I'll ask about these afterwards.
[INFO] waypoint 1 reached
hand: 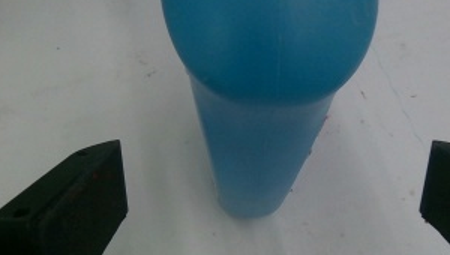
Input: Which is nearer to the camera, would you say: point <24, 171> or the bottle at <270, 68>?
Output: Of point <24, 171> and the bottle at <270, 68>, the one in front from the camera's view is the bottle at <270, 68>.
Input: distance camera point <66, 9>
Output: From the lens, point <66, 9> is about 0.28 metres away.
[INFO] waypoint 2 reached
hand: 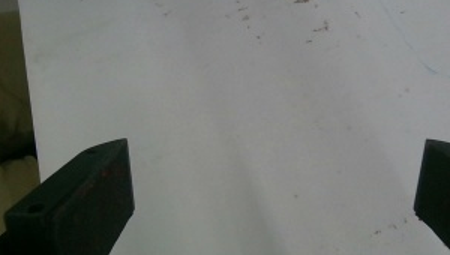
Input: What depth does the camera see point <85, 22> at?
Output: Seen from the camera, point <85, 22> lies at a depth of 0.29 metres.
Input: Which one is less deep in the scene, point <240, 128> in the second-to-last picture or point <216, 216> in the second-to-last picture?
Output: Between point <216, 216> in the second-to-last picture and point <240, 128> in the second-to-last picture, the nearer to the camera turns out to be point <240, 128> in the second-to-last picture.
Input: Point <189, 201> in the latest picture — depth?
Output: The photo places point <189, 201> in the latest picture at a depth of 0.22 metres.
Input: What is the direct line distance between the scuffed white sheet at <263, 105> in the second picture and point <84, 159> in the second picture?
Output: A straight line from the scuffed white sheet at <263, 105> in the second picture to point <84, 159> in the second picture would be 0.18 metres long.
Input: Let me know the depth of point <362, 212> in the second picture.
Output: Looking through the camera, point <362, 212> in the second picture is about 0.21 metres away.
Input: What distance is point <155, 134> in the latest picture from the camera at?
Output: Point <155, 134> in the latest picture lies at roughly 0.24 metres from the camera.
